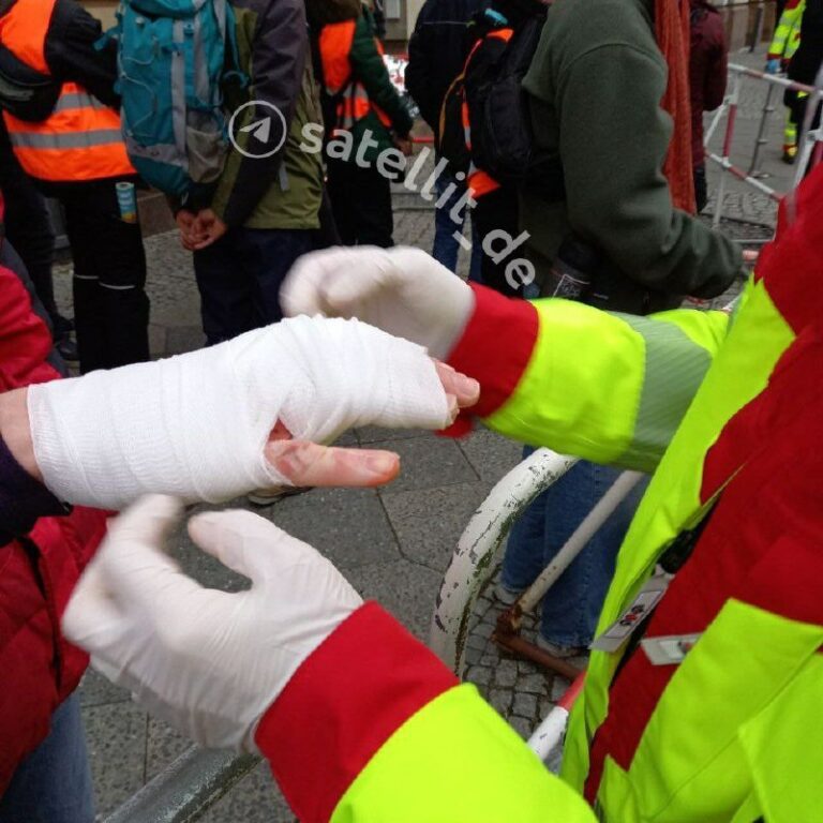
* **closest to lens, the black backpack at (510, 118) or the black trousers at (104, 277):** the black backpack
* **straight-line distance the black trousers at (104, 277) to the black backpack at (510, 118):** 162.0cm
